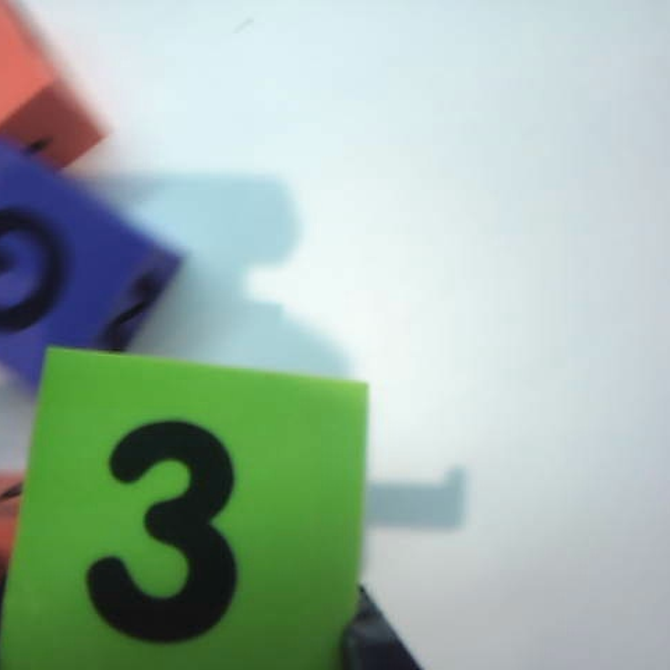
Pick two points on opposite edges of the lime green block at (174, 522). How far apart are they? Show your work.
Actual size ≈ 4.7 cm
Endpoints: (21, 508), (358, 540)
Apparent size = √((358 - 21)² + (540 - 508)²) = 339 px
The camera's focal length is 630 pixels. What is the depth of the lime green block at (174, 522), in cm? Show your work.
Distance from the camera = focal length · actual size / apparent size = 630 · 4.7 / 339 = 8.7 cm
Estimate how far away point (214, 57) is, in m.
0.20
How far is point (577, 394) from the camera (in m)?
0.20
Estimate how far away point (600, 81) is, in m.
0.20
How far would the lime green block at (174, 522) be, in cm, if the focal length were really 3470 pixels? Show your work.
Distance from the camera = focal length · actual size / apparent size = 3470 · 4.7 / 339 = 48.1 cm
